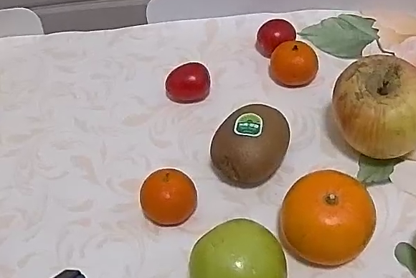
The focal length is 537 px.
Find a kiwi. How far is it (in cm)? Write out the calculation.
Pixel: (248, 144)
Opposite edges: (232, 184), (266, 105)
Apparent size = sqrt((266 - 232)^2 + (184 - 105)^2) = 86 px
True size: about 6.0 cm
Depth = focal length * true size / apparent size = 537 * 6.0 / 86 = 37.5 cm
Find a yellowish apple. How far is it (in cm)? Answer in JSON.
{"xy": [383, 106], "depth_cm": 34.6}
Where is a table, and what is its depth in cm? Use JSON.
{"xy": [50, 153], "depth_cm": 39.1}
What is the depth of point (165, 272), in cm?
32.9
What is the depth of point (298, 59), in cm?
42.2
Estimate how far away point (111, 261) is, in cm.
33.3
